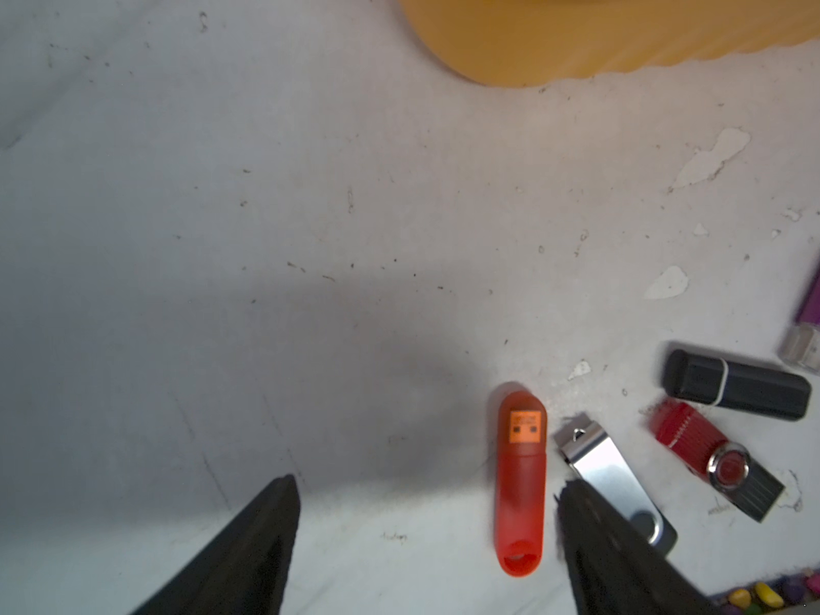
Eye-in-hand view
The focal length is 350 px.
Q1. how long the orange drive near (519, 480) in real life
Round it. Reply in plain English.
A1. Approximately 7 cm.

Q2. What's the distance to the silver drive near (599, 464) from the camera position? Round it. Reply in plain English.
A2. It's 13 cm away.

Q3. Tell me the distance between the orange drive near (519, 480) and the silver drive near (599, 464). Round it. Reply in plain English.
A3. Approximately 3 cm.

Q4. For this image, determine the depth of the orange drive near (519, 480). Round it. Reply in plain English.
A4. I'd estimate 12 cm.

